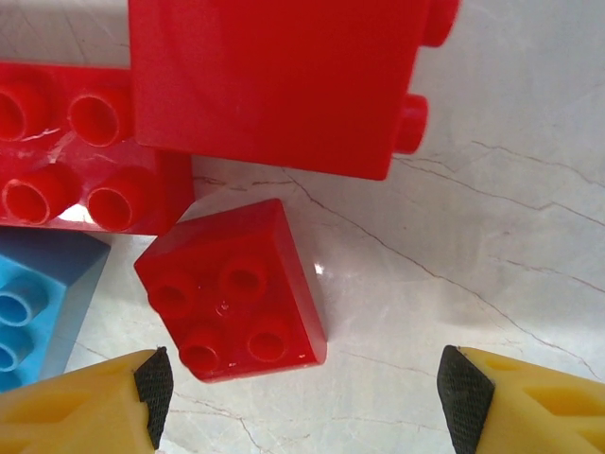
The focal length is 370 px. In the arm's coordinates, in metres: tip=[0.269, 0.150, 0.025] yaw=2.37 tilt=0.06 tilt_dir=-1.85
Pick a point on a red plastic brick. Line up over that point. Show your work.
Red plastic brick: pixel (223, 276)
Spot straight below the gripper: (304, 368)
Gap right in the image ≈ -0.016 m
Gap up in the image ≈ 0.029 m
Image right, in the arm's axes = (cos(yaw), sin(yaw)) = (cos(2.37), sin(2.37)) = (-0.717, 0.697)
Image up, in the arm's axes = (-sin(yaw), cos(yaw)) = (-0.697, -0.717)
Move = gap right × image right + gap up × image up = -0.016 × (-0.717, 0.697) + 0.029 × (-0.697, -0.717) = (-0.009, -0.032) m
Target = tip + move = (0.269, 0.150) + (-0.009, -0.032) = (0.260, 0.118) m
Distance to move = √((-0.009)² + (-0.032)²) = 0.033 m
Already lined up (within 0.02 m)? 0.033 ≥ 0.02, so no
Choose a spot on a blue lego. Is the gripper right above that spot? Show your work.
Blue lego: pixel (51, 269)
Spot straight below the gripper: (304, 368)
Gap right in the image ≈ -0.058 m
Gap up in the image ≈ 0.028 m
Image right, in the arm's axes = (cos(yaw), sin(yaw)) = (cos(2.37), sin(2.37)) = (-0.717, 0.697)
Image up, in the arm's axes = (-sin(yaw), cos(yaw)) = (-0.697, -0.717)
Move = gap right × image right + gap up × image up = -0.058 × (-0.717, 0.697) + 0.028 × (-0.697, -0.717) = (0.022, -0.061) m
Target = tip + move = (0.269, 0.150) + (0.022, -0.061) = (0.291, 0.089) m
Distance to move = √(0.022² + (-0.061)²) = 0.065 m
Lined up (within 0.02 m)? 0.065 ≥ 0.02, so no
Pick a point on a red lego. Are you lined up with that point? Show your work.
Red lego: pixel (297, 84)
Spot straight below the gripper: (304, 368)
Gap right in the image ≈ 0.000 m
Gap up in the image ≈ 0.066 m
Image right, in the arm's axes = (cos(yaw), sin(yaw)) = (cos(2.37), sin(2.37)) = (-0.717, 0.697)
Image up, in the arm's axes = (-sin(yaw), cos(yaw)) = (-0.697, -0.717)
Move = gap right × image right + gap up × image up = 0.000 × (-0.717, 0.697) + 0.066 × (-0.697, -0.717) = (-0.046, -0.047) m
Target = tip + move = (0.269, 0.150) + (-0.046, -0.047) = (0.223, 0.103) m
Distance to move = √((-0.046)² + (-0.047)²) = 0.066 m
Lined up (within 0.02 m)? 0.066 ≥ 0.02, so no
